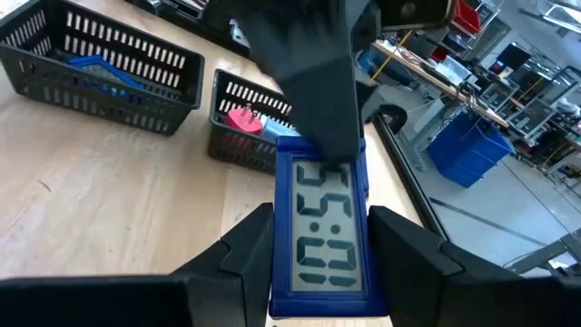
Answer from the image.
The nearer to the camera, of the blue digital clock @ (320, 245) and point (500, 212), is the blue digital clock @ (320, 245).
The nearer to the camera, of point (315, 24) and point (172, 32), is point (315, 24).
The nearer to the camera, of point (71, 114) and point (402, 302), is point (402, 302).
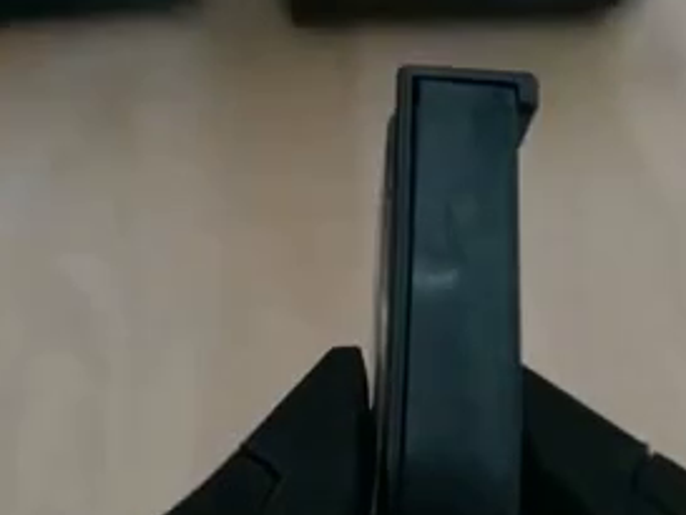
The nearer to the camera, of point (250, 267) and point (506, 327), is point (506, 327).
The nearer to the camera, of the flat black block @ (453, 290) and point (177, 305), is the flat black block @ (453, 290).
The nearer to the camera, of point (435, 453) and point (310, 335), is point (435, 453).
